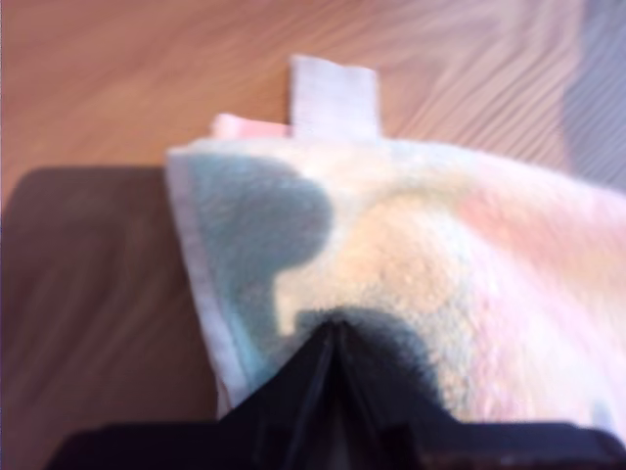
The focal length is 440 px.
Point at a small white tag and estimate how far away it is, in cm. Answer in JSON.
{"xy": [333, 97], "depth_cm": 15.4}
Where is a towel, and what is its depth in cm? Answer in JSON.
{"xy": [410, 256], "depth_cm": 13.5}
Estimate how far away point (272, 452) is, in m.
0.061
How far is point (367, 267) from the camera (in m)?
0.133
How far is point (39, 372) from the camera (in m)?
0.117
